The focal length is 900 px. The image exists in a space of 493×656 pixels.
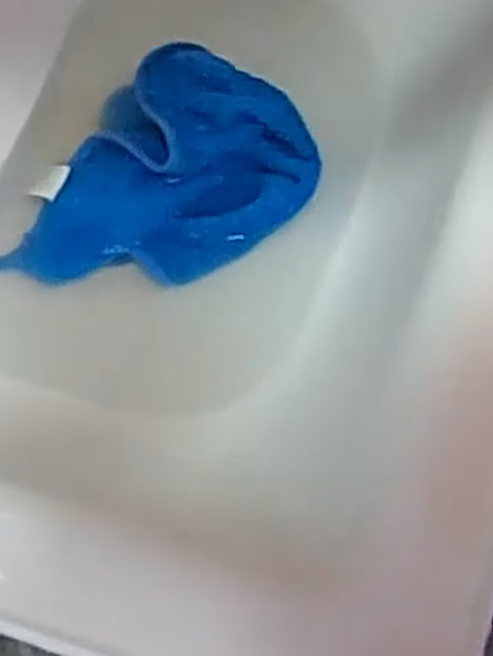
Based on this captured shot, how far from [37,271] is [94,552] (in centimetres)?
22.0

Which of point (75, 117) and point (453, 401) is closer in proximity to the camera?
point (453, 401)

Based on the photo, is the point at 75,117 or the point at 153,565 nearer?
the point at 153,565

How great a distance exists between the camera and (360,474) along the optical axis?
1.496 feet

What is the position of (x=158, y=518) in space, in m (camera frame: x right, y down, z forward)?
(-0.042, 0.091, 0.422)

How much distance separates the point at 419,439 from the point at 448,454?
0.062 ft

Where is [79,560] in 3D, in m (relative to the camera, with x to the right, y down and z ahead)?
(-0.075, 0.104, 0.396)

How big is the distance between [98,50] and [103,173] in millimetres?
97

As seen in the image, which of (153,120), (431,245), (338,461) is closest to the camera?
(338,461)

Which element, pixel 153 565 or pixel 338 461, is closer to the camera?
pixel 153 565

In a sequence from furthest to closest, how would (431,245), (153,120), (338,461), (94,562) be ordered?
1. (153,120)
2. (431,245)
3. (338,461)
4. (94,562)

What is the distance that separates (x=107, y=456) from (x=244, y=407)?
86 millimetres

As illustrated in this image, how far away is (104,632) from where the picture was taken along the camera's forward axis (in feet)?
1.219

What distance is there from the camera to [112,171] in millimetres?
576

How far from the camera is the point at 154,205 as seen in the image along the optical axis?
22.39 inches

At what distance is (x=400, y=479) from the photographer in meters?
0.449

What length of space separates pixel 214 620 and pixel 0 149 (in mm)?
342

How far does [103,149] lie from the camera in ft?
1.916

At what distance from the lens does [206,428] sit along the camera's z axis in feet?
1.654

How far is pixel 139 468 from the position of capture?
1.525ft

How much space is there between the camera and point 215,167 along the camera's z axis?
58.0cm

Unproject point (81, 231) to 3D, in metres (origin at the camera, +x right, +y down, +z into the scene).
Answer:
(-0.102, -0.059, 0.565)

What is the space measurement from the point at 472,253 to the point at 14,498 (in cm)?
28.9
